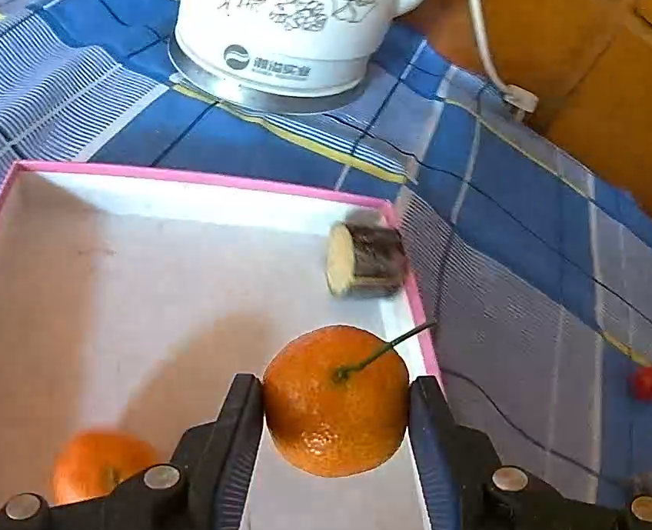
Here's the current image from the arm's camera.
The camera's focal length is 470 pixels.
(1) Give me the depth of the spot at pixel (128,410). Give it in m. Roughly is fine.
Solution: roughly 0.16 m
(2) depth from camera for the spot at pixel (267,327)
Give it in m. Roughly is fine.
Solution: roughly 0.20 m
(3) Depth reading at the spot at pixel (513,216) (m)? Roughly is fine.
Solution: roughly 0.32 m
